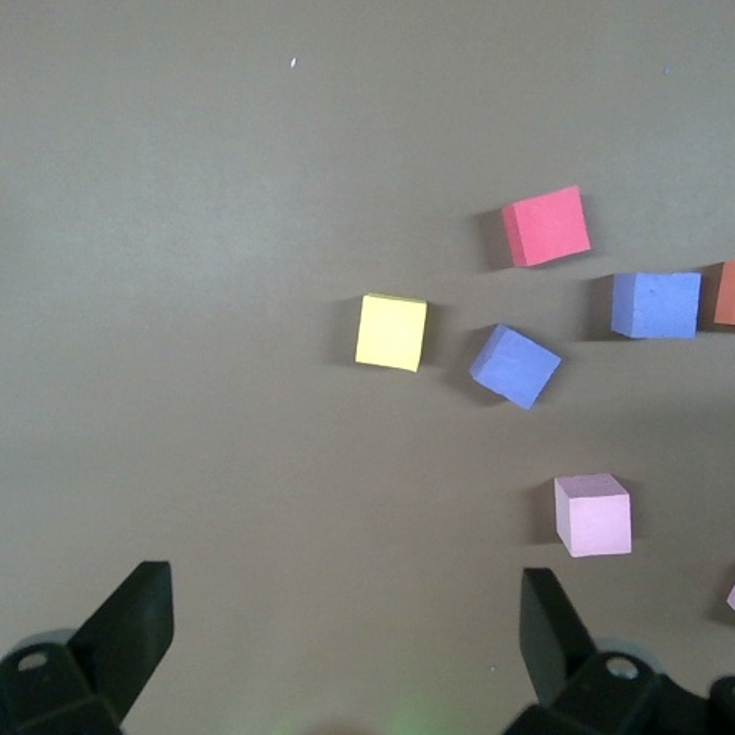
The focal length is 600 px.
Check whether the width of the pink block at x=544, y=225 is under 6 inches. (yes/no) Yes
What distance separates the pink block at x=544, y=225 from the camera? 21.3 inches
